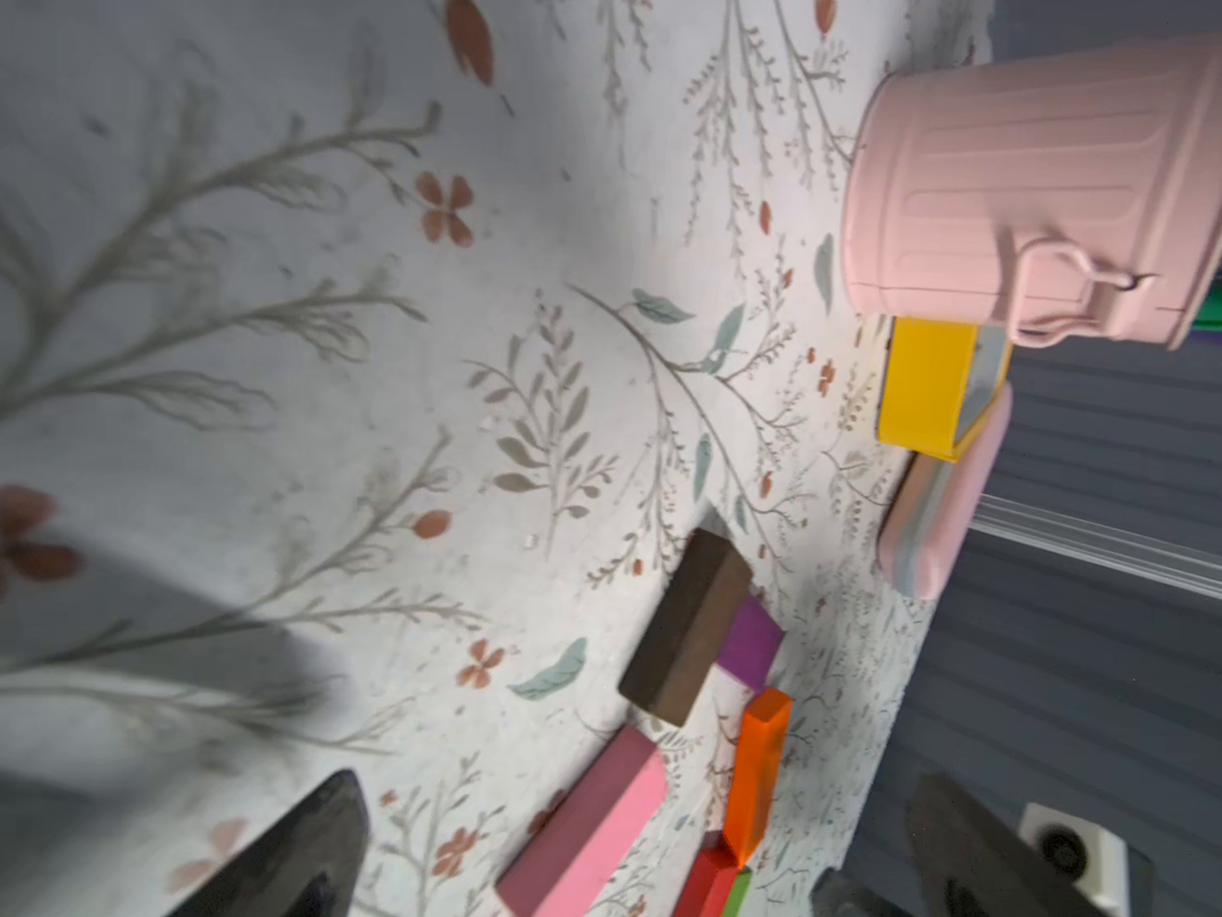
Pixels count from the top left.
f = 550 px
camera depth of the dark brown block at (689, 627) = 181 millimeters
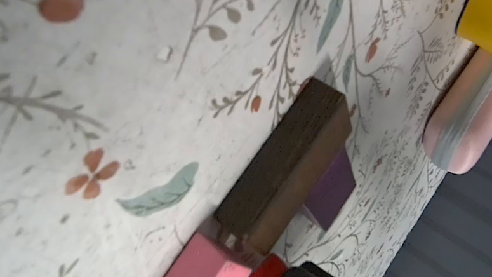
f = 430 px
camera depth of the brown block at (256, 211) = 144 millimeters
